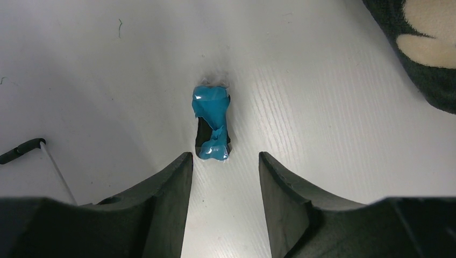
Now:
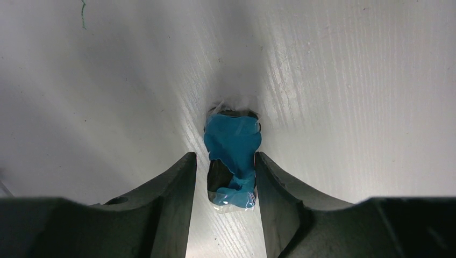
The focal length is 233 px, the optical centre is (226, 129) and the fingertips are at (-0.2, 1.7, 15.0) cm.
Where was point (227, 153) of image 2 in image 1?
[207, 113]
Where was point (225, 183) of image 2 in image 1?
[207, 138]
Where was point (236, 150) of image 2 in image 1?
[213, 110]
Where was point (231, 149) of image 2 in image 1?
[210, 110]
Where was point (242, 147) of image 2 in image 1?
[217, 108]
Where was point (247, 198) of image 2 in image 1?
[223, 151]
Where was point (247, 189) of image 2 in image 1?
[222, 141]
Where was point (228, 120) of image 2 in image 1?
[207, 90]
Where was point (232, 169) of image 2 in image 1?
[211, 125]
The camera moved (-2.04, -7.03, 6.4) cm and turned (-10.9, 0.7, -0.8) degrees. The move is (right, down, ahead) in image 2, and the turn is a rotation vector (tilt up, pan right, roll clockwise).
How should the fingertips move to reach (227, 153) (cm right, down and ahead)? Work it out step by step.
In image 1: (207, 113)
Lens distortion: small
Without the rotation = (207, 113) rotated by (10.9, -0.7, 0.8) degrees = (204, 67)
Disparity in y = 67 - 153 = -86 px
Pixels from centre = 67 - 129 = -62 px
Depth = (focal length * move down - pixels from centre * move ahead) / disparity = (233 * (-7.03) - (-62) * 6.4) / (-86) = (-1637.99 - (-396.8)) / (-86) = -1241.19 / (-86) = 14.4 cm
Right of the camera = (x - centre x) * depth / focal length = (227 - 226) * 14.4 / 233 = 0.1 cm
Down from the camera = (y - centre y) * depth / focal length = (153 - 129) * 14.4 / 233 = 1.5 cm
Offset = (right, down, depth) - fingertips = (0.1, 1.5, 14.4) - (-0.2, 1.7, 15.0) = (0.3, -0.2, -0.6) cm
Between the fingers? yes
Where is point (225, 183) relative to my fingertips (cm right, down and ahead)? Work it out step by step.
In image 1: (207, 138)
Lens distortion: small
Without the rotation = (207, 138) rotated by (10.9, -0.7, 0.8) degrees = (204, 93)
Disparity in y = 93 - 183 = -90 px
Pixels from centre = 93 - 129 = -36 px
Depth = (focal length * move down - pixels from centre * move ahead) / disparity = (233 * (-7.03) - (-36) * 6.4) / (-90) = (-1637.99 - (-230.4)) / (-90) = -1407.59 / (-90) = 15.6 cm
Right of the camera = (x - centre x) * depth / focal length = (225 - 226) * 15.6 / 233 = -0.1 cm
Down from the camera = (y - centre y) * depth / focal length = (183 - 129) * 15.6 / 233 = 3.6 cm
Offset = (right, down, depth) - fingertips = (-0.1, 3.6, 15.6) - (-0.2, 1.7, 15.0) = (0.1, 1.9, 0.6) cm
Between the fingers? no
